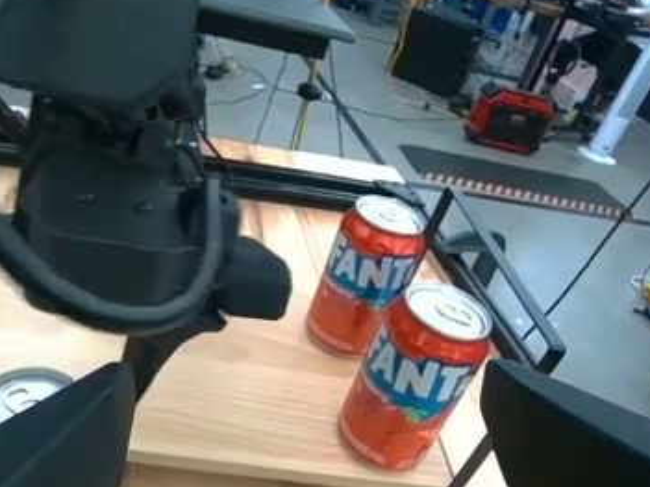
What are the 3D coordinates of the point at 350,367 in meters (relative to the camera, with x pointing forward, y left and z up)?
(0.486, -0.020, -0.101)

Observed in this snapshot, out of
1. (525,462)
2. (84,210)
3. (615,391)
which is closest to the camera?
(525,462)

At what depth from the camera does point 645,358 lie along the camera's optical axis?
2363mm

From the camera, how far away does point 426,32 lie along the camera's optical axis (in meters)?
4.368

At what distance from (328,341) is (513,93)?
3.632 metres

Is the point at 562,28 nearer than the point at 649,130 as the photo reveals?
Yes

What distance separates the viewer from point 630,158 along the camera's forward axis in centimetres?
462.0

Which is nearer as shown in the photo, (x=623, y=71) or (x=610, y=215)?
(x=610, y=215)

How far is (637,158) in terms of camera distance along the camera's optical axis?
4667 mm

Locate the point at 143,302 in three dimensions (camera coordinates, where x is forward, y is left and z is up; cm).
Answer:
(18.1, 5.6, -1.8)

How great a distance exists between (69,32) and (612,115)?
4555 millimetres

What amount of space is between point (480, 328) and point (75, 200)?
10.09 inches

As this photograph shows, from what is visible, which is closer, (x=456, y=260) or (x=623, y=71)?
(x=456, y=260)

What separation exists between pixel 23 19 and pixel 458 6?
203.34 inches

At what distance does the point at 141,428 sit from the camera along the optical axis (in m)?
0.372

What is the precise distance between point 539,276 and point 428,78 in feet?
7.277

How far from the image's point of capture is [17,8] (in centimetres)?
14.0

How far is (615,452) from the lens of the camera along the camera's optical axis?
2.94 inches

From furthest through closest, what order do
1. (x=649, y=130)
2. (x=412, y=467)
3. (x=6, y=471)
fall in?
(x=649, y=130) → (x=412, y=467) → (x=6, y=471)

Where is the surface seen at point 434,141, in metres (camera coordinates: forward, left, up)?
(3.743, -0.639, 0.603)

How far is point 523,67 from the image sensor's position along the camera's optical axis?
4.680 meters

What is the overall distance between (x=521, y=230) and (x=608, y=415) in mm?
3103

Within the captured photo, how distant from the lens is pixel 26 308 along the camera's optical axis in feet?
1.401
